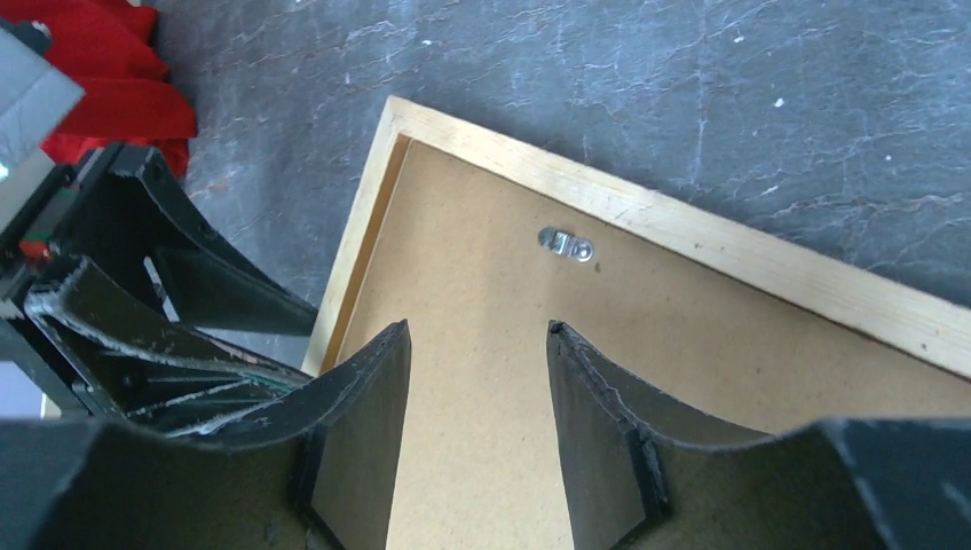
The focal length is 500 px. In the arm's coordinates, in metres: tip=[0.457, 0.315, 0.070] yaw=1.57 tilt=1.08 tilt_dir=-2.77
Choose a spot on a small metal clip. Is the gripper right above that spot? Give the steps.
Small metal clip: at (568, 245)
Where the gripper would land: (557, 328)
Offset right in the picture ≈ 0.010 m
Offset up in the picture ≈ 0.030 m
Picture right, in the arm's axes = (cos(yaw), sin(yaw)) = (cos(1.57), sin(1.57)) = (0.001, 1.000)
Picture up, in the arm's axes = (-sin(yaw), cos(yaw)) = (-1.000, 0.001)
Move = offset right * picture right + offset up * picture up = 0.010 * (0.001, 1.000) + 0.030 * (-1.000, 0.001) = (-0.030, 0.010) m
Target = tip + move = (0.457, 0.315) + (-0.030, 0.010) = (0.427, 0.325) m
Distance to move = sqrt((-0.030)^2 + 0.010^2) = 0.032 m
Lined up (within 0.02 m)? 0.032 >= 0.02, so no
